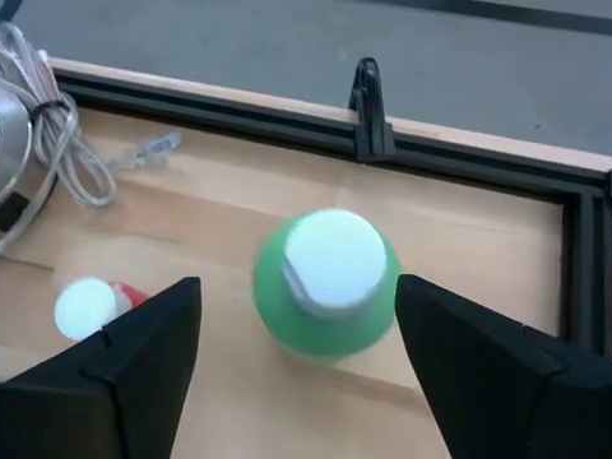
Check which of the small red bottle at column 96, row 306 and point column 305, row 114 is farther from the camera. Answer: point column 305, row 114
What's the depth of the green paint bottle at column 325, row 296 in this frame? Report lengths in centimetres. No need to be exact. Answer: 11
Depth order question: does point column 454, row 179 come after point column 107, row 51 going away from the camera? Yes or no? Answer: no
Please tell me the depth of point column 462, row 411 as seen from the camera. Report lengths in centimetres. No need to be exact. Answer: 8
